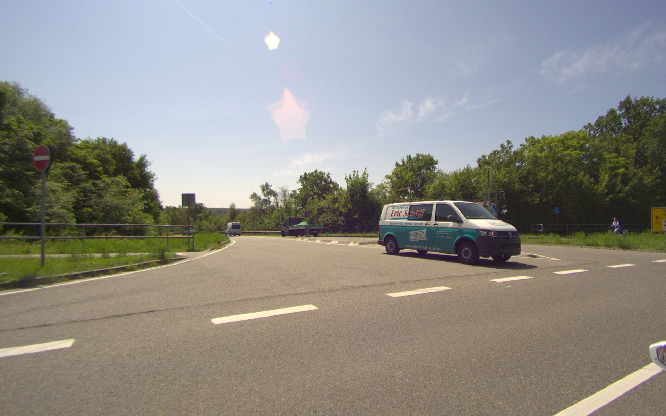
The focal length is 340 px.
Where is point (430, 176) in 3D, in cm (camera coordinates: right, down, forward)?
(1293, -445, 4623)

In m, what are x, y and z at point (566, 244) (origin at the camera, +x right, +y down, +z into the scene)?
(11.65, 1.66, 17.25)

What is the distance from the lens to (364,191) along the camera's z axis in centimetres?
4153

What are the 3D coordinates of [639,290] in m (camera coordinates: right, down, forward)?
(5.75, 1.46, 6.47)

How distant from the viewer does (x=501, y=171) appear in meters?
35.3

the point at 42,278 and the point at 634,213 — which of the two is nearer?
the point at 42,278

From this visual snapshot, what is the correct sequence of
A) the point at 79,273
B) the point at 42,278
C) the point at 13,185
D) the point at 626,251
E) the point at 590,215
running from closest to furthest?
1. the point at 42,278
2. the point at 79,273
3. the point at 626,251
4. the point at 13,185
5. the point at 590,215

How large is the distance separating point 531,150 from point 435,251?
28732mm

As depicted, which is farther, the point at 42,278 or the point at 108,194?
the point at 108,194

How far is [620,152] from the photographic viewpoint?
37411mm

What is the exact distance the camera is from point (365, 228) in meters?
38.1

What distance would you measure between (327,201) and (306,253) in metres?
32.1

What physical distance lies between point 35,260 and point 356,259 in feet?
27.0

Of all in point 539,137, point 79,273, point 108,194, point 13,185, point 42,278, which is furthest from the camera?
point 539,137

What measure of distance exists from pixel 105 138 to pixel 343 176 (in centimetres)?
2752

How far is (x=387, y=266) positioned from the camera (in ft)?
29.5

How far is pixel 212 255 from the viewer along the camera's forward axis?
1197 cm

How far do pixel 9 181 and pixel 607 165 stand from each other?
5150 centimetres

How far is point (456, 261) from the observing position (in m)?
10.1

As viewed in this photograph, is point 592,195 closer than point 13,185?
No

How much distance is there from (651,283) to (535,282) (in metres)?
2.62

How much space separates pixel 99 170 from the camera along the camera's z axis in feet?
105

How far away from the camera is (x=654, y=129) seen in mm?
37294
